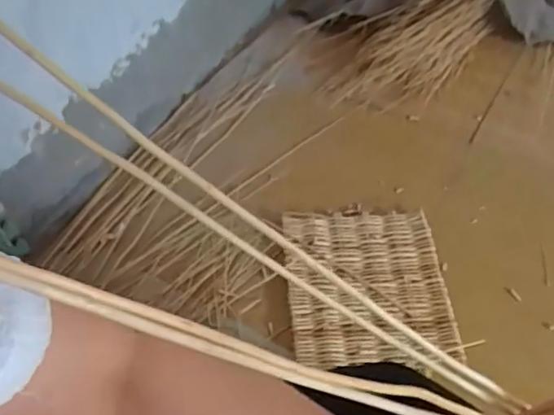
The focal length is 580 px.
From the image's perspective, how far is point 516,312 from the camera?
1.012 metres

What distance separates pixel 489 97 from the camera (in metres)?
1.289

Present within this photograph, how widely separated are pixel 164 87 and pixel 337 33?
1.428 ft

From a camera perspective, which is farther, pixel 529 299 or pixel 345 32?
pixel 345 32

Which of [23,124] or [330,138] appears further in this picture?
[330,138]

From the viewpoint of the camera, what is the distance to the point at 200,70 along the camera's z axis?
1.219 m

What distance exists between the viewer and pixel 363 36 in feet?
4.354

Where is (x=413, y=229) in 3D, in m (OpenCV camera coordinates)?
(0.251, 0.040, 1.066)

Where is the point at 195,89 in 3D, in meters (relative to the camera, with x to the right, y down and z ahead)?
(-0.177, -0.256, 1.250)

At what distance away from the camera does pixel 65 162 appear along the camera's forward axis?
94.5cm

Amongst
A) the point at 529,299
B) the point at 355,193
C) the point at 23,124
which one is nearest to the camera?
the point at 23,124

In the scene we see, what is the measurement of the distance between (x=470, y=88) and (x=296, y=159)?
1.402ft

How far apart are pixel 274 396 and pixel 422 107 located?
1.041m

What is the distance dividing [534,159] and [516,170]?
0.143ft

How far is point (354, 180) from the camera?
4.169ft

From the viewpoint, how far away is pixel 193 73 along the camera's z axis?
47.66 inches

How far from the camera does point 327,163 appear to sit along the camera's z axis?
4.062ft

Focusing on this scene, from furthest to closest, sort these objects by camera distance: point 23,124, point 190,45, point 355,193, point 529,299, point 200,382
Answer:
1. point 355,193
2. point 190,45
3. point 529,299
4. point 23,124
5. point 200,382

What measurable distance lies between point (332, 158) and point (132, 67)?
17.68 inches

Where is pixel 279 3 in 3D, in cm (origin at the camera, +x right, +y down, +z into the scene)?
(0.5, -52.0, 147.7)

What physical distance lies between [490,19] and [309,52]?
0.421 metres

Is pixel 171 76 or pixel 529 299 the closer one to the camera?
pixel 529 299

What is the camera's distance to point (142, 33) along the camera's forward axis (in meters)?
1.025
